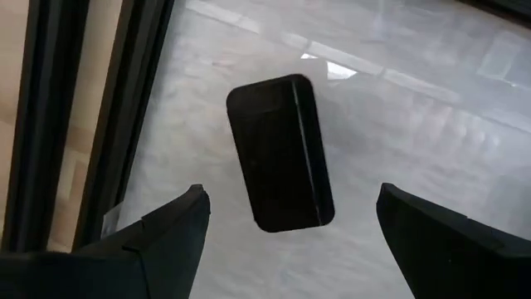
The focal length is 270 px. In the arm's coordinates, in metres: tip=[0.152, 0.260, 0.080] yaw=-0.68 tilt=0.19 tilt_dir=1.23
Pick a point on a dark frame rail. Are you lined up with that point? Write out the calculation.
Dark frame rail: at (50, 124)
Spot straight below the gripper: (290, 162)
Offset right in the picture ≈ -0.159 m
Offset up in the picture ≈ 0.027 m
Picture right, in the arm's axes = (cos(yaw), sin(yaw)) = (cos(-0.68), sin(-0.68)) = (0.778, -0.629)
Picture up, in the arm's axes = (-sin(yaw), cos(yaw)) = (0.629, 0.778)
Move = offset right × picture right + offset up × picture up = -0.159 × (0.778, -0.629) + 0.027 × (0.629, 0.778) = (-0.107, 0.121) m
New position = tip + move = (0.152, 0.260) + (-0.107, 0.121) = (0.045, 0.381) m
Length of the move = √((-0.107)² + 0.121²) = 0.162 m
Lined up (within 0.02 m)? 0.162 ≥ 0.02, so no
